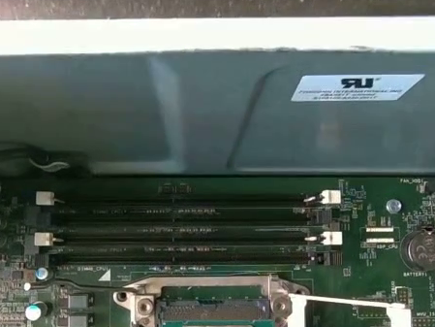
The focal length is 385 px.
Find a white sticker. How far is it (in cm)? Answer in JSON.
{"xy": [358, 86], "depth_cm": 10.0}
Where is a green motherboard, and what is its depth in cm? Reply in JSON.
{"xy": [350, 323], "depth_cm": 20.2}
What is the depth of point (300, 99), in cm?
10.9
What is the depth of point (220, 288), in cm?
20.1
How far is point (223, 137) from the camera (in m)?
0.144
